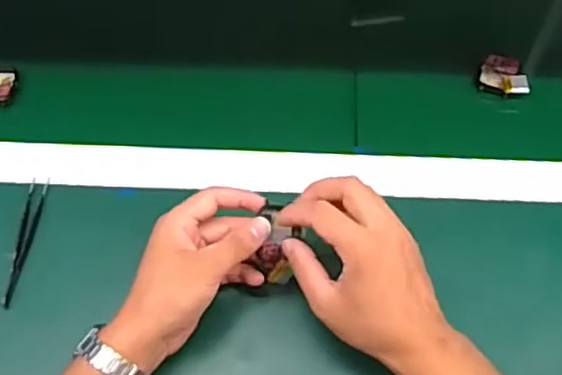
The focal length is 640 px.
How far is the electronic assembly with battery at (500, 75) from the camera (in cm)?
61.2
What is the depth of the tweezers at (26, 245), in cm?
54.1
